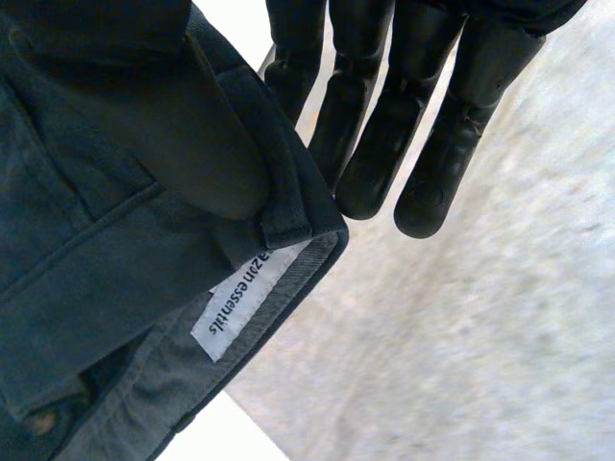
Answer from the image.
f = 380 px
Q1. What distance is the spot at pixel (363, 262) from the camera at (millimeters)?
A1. 684 mm

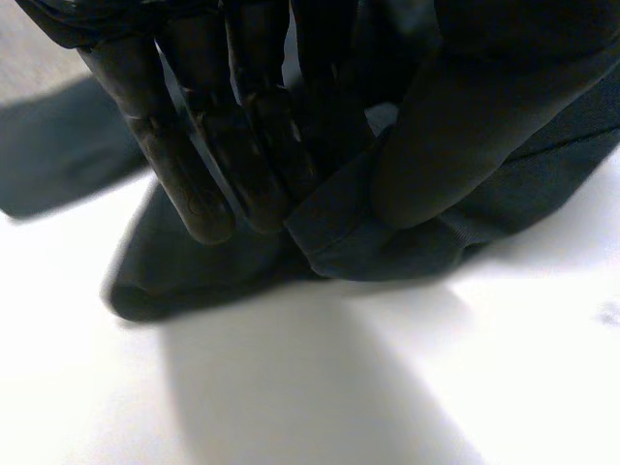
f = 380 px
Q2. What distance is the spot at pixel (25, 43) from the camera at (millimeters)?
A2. 517 mm

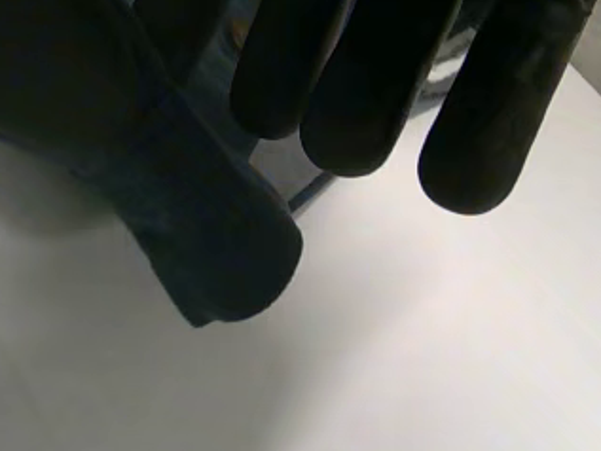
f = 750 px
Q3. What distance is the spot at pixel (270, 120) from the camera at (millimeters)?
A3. 139 mm

